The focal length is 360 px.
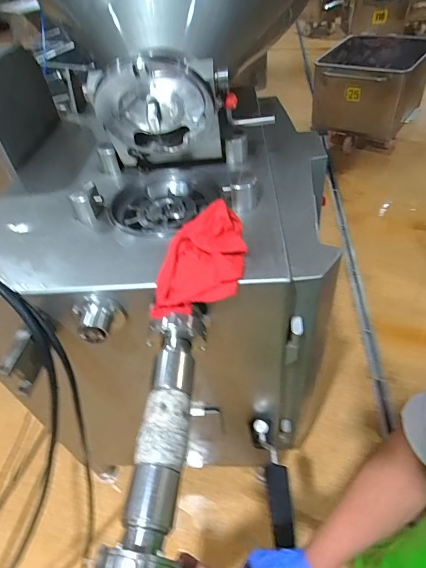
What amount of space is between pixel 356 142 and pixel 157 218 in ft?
7.64

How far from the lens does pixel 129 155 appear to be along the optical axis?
860 mm

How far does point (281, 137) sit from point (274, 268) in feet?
1.79

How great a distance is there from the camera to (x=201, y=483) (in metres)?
1.41

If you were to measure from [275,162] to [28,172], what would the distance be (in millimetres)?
682

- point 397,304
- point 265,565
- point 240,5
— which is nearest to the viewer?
point 265,565

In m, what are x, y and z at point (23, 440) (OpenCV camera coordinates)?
(-0.815, 0.668, 1.578)

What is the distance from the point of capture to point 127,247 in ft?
2.30

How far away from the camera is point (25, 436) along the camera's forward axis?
1.59 meters

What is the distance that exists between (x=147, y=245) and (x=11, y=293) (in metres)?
0.26

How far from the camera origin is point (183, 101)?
2.256 ft

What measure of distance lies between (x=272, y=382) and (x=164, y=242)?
44.3cm

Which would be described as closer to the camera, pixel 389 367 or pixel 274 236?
pixel 274 236

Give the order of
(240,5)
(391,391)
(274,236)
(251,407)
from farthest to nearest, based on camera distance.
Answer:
1. (391,391)
2. (240,5)
3. (251,407)
4. (274,236)

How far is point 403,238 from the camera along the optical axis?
2092mm

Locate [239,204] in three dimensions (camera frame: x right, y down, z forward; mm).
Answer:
(55, -165, 737)

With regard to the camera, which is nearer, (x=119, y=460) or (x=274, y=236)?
(x=274, y=236)

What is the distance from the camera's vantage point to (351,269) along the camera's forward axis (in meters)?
2.02

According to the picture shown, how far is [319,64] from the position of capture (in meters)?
2.29

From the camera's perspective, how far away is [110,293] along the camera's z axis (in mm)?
644

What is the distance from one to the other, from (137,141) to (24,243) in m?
0.33

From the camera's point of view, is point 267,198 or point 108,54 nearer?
point 267,198

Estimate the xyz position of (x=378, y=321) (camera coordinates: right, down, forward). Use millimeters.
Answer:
(784, 171, 1763)
